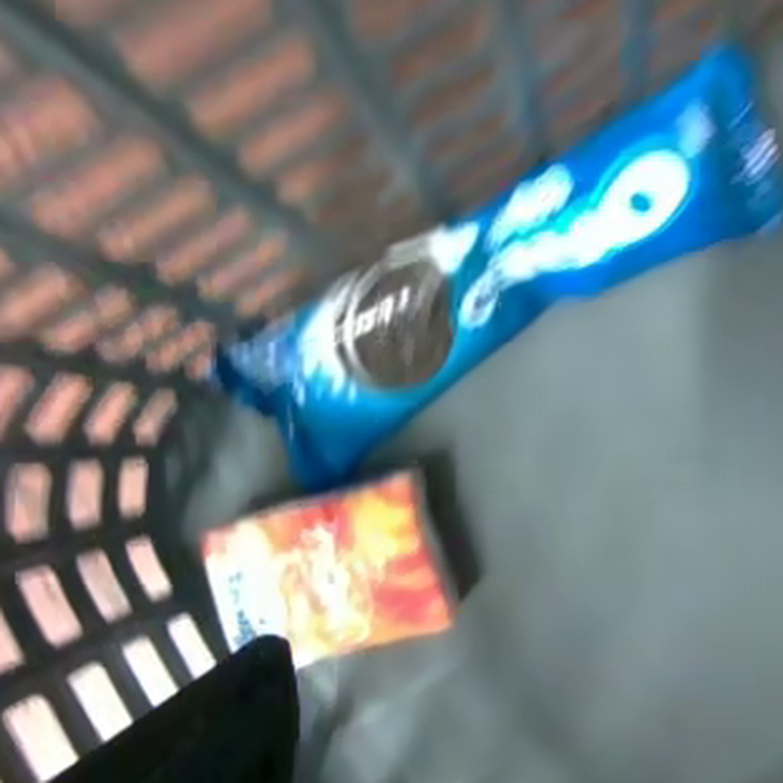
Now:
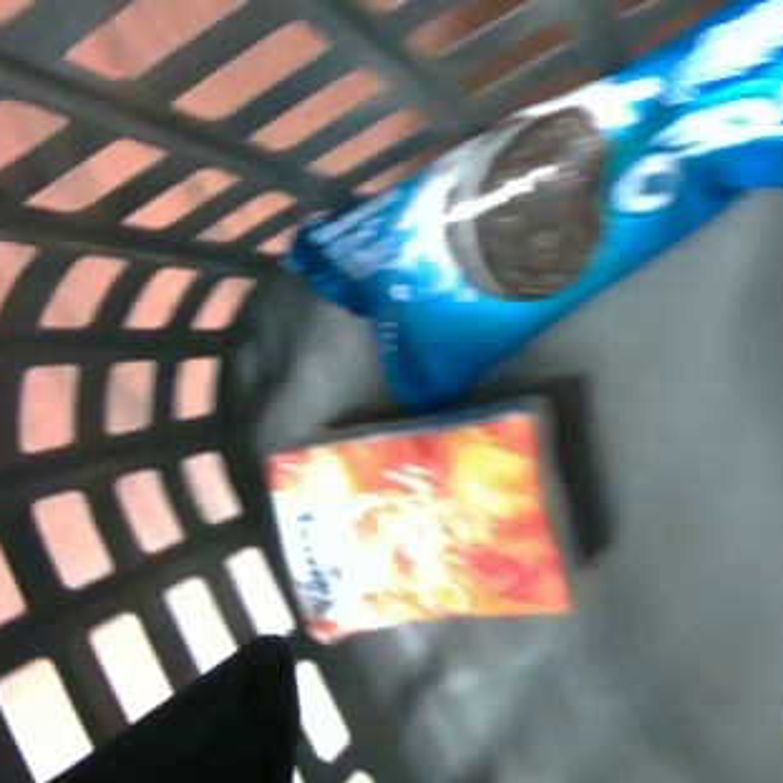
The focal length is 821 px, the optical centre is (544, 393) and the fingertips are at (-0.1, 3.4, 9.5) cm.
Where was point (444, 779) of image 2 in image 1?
out of view
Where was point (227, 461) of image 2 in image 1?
[157, 546]
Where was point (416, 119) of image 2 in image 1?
[307, 266]
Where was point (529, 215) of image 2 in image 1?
[396, 329]
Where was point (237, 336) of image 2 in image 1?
[165, 445]
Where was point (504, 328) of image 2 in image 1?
[382, 417]
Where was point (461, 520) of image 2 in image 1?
[360, 563]
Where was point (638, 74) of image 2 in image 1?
[463, 230]
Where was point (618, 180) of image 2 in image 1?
[457, 301]
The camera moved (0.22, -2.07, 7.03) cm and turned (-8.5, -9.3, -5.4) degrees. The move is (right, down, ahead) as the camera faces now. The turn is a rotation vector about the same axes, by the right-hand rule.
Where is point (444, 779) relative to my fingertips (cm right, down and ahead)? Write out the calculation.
Match in image 1: out of view, so can't triangulate
Depth by eye ≈ 24.5 cm
Right of the camera = (x − centre x) × depth / focal length = (444 − 544) × 24.5 / 821 = -3.0 cm
Down from the camera = (y − centre y) × depth / focal length = (779 − 393) × 24.5 / 821 = 11.5 cm
From the fingertips = (right, down, depth) − fingertips = (-3.0, 11.5, 24.5) − (-0.1, 3.4, 9.5) = (-2.9, 8.1, 15.0) cm
Is that point where the fingertips would close? no
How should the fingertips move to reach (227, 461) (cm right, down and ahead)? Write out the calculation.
Match in image 1: (157, 546)
Lens distortion: small
Corrected for the turn = (157, 546) rotated by (8.5, 9.3, 5.4) degrees = (307, 389)
Disparity in x = 307 − 227 = 80 px
Pixels from centre = 307 − 544 = -237 px
Depth = (focal length × move right − pixels from centre × move ahead) / disparity = (821 × 0.22 − (-237) × 7.03) / 80 = (180.62 − (-1666.11)) / 80 = 1846.73 / 80 = 23.1 cm
Right of the camera = (x − centre x) × depth / focal length = (227 − 544) × 23.1 / 821 = -8.9 cm
Down from the camera = (y − centre y) × depth / focal length = (461 − 393) × 23.1 / 821 = 1.9 cm
From the fingertips = (right, down, depth) − fingertips = (-8.9, 1.9, 23.1) − (-0.1, 3.4, 9.5) = (-8.8, -1.5, 13.6) cm
Is that point where the fingertips would close? no
